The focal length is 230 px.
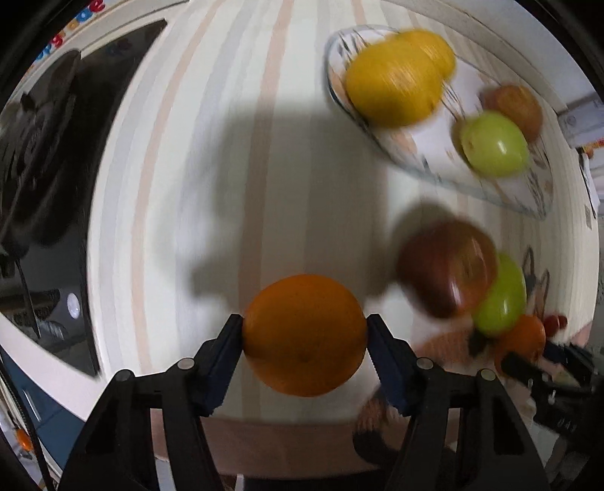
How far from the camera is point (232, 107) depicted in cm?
13.9

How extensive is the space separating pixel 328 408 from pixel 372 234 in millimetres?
131

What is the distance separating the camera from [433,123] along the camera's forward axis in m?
0.145

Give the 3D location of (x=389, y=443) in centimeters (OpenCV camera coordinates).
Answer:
(7.9, 17.3, 15.1)

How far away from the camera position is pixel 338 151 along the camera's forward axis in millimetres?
146

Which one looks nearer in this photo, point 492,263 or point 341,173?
point 492,263

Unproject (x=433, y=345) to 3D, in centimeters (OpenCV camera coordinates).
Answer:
(10.2, 7.0, 15.3)

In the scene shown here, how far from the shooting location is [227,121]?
0.139 m

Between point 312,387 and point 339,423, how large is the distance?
96 millimetres

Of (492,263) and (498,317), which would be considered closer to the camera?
(492,263)

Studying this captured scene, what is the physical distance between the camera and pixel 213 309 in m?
0.140

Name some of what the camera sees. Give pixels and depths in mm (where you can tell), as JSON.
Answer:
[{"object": "black gas stove", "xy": [45, 159]}, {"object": "round orange fruit", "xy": [304, 335], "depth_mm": 87}]

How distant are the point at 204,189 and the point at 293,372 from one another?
12.2 centimetres

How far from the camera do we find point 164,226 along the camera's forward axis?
0.448ft

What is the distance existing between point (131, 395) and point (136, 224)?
0.419ft

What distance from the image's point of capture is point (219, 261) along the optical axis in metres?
0.140

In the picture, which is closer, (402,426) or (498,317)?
(498,317)

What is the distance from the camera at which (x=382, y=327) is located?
0.301 feet
